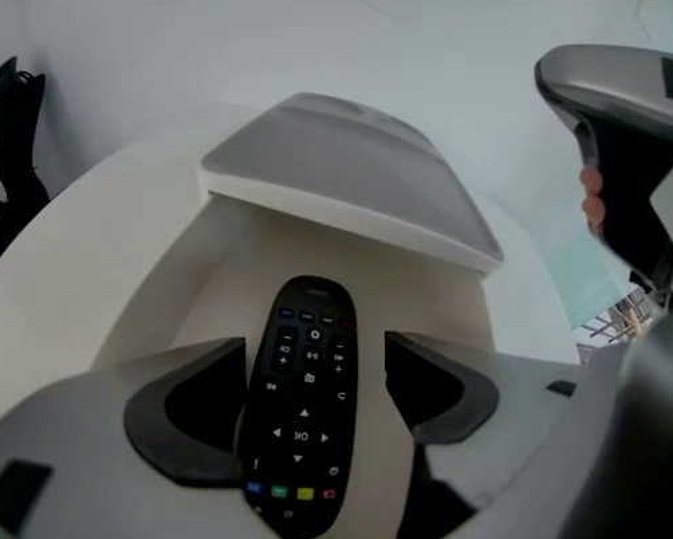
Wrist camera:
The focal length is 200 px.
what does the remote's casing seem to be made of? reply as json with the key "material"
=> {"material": "plastic"}
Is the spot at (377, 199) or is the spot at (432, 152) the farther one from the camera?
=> The spot at (432, 152).
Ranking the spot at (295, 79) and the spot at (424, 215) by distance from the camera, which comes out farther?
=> The spot at (295, 79).
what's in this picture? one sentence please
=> a black remote control lies in a pale open container on a round white surface, with gripper jaws on either side of it.
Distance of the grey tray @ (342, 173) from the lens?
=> 11.2cm.
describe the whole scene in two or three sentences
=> a gripper's two jaws are positioned around a black remote with colored buttons, which sits in a light open container on a round white surface. on the right, someone's fingers are holding a grey and black device. the background is mostly a plain pale wall, with something black at the left edge.
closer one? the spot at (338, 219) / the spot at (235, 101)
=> The spot at (338, 219).
